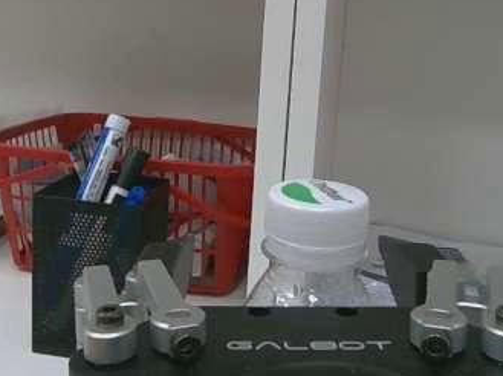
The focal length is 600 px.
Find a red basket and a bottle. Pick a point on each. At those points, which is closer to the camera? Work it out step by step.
Red basket: pixel (210, 211), depth ≈ 45.7 cm
Bottle: pixel (315, 242), depth ≈ 17.5 cm
Compare the depths: 17.5 < 45.7
Answer: bottle
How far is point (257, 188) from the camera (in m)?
0.391
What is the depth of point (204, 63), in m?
0.632
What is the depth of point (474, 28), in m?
0.579
